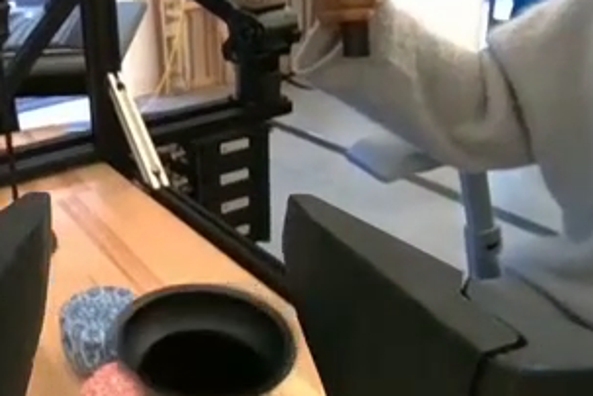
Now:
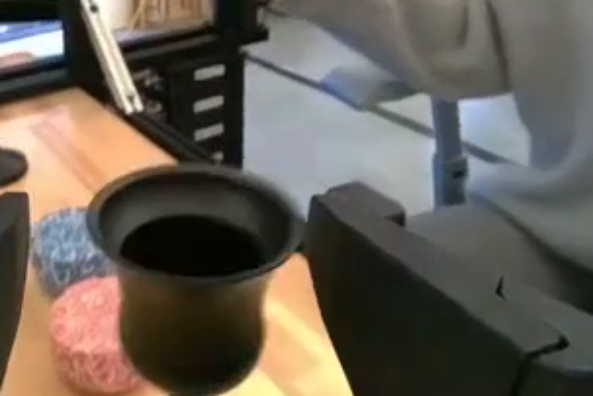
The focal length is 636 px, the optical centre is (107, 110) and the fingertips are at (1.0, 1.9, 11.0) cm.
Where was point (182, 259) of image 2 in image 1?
[198, 377]
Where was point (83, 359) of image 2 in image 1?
out of view
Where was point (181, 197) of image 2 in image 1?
[201, 314]
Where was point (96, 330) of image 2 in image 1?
out of view
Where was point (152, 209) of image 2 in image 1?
[171, 324]
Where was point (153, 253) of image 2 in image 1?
[171, 370]
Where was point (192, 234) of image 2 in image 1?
[212, 347]
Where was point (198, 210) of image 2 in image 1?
[216, 326]
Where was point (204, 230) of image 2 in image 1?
[222, 344]
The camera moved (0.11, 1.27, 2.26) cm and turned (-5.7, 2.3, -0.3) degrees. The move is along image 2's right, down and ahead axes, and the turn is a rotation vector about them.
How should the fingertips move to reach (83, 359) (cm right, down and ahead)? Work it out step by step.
Match in image 1: out of view, so can't triangulate
Depth ≈ 34.7 cm
Right of the camera = (x − centre x) × depth ÷ focal length = (83 − 107) × 34.7 ÷ 636 = -1.3 cm
Down from the camera = (y − centre y) × depth ÷ focal length = (359 − 110) × 34.7 ÷ 636 = 13.6 cm
Offset = (right, down, depth) − fingertips = (-1.3, 13.6, 34.7) − (1.0, 1.9, 11.0) = (-2.3, 11.7, 23.7) cm
Would the fingertips close on that exact spot? no
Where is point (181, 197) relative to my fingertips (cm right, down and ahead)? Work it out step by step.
Match in image 1: (201, 314)
Lens distortion: small
Corrected for the turn = (201, 314) rotated by (5.7, -2.3, 0.3) degrees = (172, 246)
Disparity in y = 246 − 197 = 49 px
Pixels from centre = 246 − 110 = 136 px
Depth = (focal length × move down − pixels from centre × move ahead) ÷ disparity = (636 × 1.27 − 136 × 2.26) ÷ 49 = (807.72 − 307.36) ÷ 49 = 500.36 ÷ 49 = 10.2 cm
Right of the camera = (x − centre x) × depth ÷ focal length = (181 − 107) × 10.2 ÷ 636 = 1.2 cm
Down from the camera = (y − centre y) × depth ÷ focal length = (197 − 110) × 10.2 ÷ 636 = 1.4 cm
Offset = (right, down, depth) − fingertips = (1.2, 1.4, 10.2) − (1.0, 1.9, 11.0) = (0.2, -0.5, -0.8) cm
Would the fingertips close on that exact spot? yes
